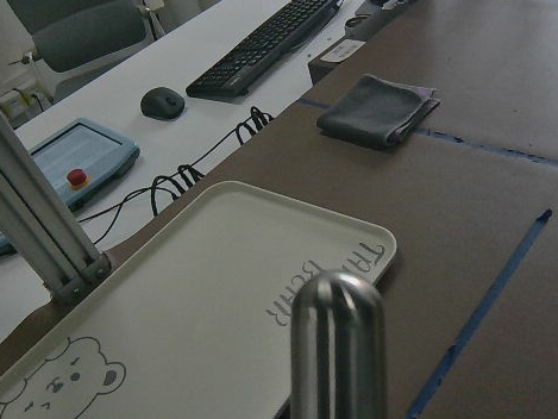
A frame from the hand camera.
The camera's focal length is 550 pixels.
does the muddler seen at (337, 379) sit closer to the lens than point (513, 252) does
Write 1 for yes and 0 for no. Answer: 1
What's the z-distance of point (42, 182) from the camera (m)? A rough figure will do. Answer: Looks like 0.54m.
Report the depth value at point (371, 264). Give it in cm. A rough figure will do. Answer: That's 54cm.
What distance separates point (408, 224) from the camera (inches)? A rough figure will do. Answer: I'd estimate 23in.
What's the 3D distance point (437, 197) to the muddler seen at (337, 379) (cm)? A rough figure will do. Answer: My estimate is 50cm.
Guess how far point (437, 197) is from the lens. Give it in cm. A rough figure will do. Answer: Depth: 59cm.
